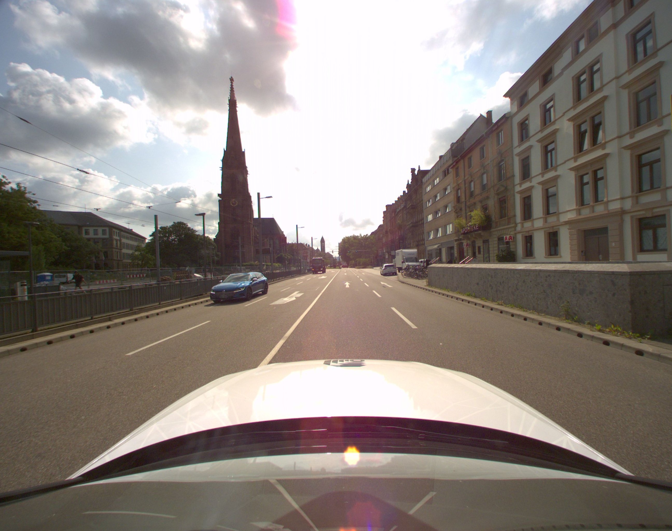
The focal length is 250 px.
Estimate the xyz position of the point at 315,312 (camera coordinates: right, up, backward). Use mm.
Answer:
(-862, -1620, -8583)

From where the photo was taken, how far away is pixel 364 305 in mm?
9713

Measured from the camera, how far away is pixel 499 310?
25.4 ft

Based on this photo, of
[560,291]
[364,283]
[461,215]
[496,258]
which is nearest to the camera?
[560,291]

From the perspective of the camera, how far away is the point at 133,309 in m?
9.56

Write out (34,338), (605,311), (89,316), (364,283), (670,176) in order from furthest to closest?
1. (364,283)
2. (670,176)
3. (89,316)
4. (605,311)
5. (34,338)

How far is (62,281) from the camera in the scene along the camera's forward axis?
434cm

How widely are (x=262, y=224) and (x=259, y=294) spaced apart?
13313 mm

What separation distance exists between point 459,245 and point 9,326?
39.3 m

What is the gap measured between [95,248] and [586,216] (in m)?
110

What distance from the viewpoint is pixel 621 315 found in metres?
5.47

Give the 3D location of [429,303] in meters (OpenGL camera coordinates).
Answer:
(3.52, -1.55, -9.95)

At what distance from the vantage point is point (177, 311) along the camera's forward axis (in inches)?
419

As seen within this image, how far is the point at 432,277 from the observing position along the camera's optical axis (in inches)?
598

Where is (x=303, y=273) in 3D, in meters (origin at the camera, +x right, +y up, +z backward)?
(-7.21, -1.86, -49.31)

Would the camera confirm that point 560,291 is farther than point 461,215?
No

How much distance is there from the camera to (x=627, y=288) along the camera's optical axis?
547 centimetres

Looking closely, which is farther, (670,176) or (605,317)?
(670,176)

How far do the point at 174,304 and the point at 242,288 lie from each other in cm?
312

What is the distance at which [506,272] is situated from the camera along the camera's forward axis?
27.0 feet

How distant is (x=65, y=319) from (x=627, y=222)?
24.5 meters

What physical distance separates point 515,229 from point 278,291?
22599mm

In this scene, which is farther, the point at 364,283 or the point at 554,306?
the point at 364,283
